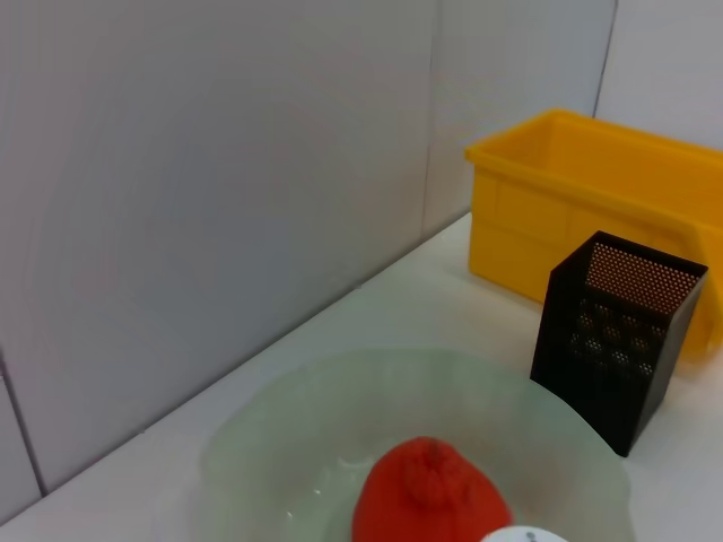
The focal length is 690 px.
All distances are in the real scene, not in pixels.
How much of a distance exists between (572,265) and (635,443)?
0.122 meters

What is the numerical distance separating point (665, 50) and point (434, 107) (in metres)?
0.414

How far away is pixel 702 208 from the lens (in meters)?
0.571

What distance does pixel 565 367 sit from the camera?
1.431 feet

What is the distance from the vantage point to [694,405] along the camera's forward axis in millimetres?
478

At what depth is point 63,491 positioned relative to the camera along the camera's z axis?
41.4cm

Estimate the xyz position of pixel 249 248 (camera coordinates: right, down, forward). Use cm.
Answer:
(-7.4, -1.7, 48.2)

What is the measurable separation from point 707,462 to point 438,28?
379 millimetres

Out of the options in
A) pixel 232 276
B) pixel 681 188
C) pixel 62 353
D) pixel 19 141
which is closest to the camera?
pixel 19 141

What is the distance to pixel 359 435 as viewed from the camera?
0.436 m

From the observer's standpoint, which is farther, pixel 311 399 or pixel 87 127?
pixel 311 399

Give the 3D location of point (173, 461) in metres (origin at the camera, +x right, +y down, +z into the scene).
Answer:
(-0.113, 0.117, 0.433)

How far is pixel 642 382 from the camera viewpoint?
1.329ft

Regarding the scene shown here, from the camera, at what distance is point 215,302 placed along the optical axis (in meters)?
0.473

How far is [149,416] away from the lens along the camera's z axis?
0.461 m

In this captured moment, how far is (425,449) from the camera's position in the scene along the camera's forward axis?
13.45 inches

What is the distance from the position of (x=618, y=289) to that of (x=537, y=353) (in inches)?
2.97

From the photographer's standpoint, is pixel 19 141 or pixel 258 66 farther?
pixel 258 66

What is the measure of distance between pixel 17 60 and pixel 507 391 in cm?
31.7

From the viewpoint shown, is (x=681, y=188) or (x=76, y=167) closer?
(x=76, y=167)

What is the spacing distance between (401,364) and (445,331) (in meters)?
0.114

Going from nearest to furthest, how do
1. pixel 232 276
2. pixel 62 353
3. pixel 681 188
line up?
pixel 62 353 < pixel 232 276 < pixel 681 188

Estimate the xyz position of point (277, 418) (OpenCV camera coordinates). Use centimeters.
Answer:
(-4.6, 8.7, 41.3)
